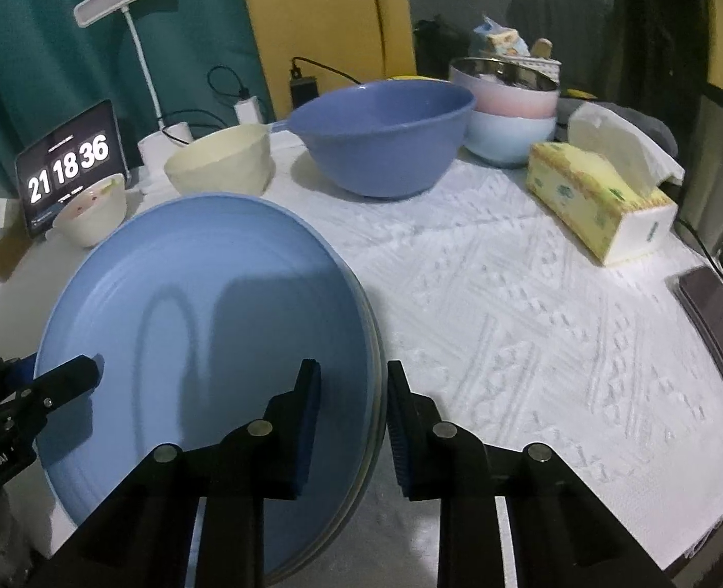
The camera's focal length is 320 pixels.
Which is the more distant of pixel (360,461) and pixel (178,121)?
pixel (178,121)
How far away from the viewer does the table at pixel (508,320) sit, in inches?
~6.8 inches
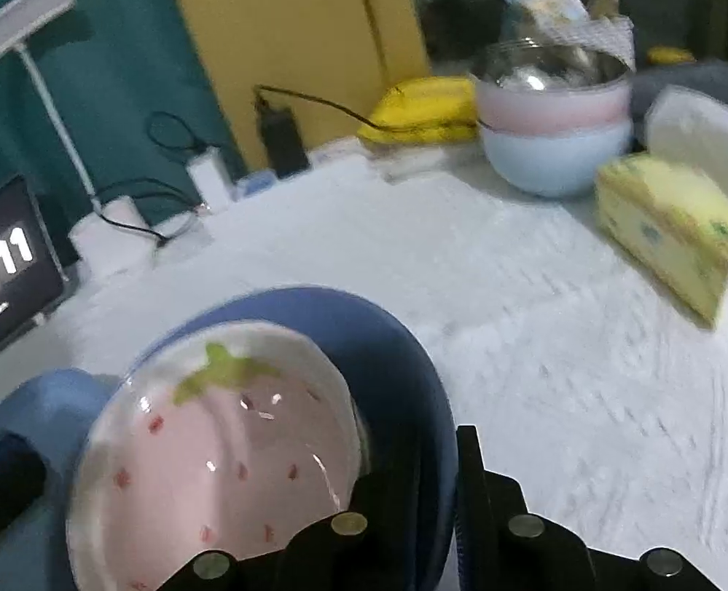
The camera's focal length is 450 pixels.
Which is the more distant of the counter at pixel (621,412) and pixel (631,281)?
pixel (631,281)
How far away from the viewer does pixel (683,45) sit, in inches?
~31.9 inches
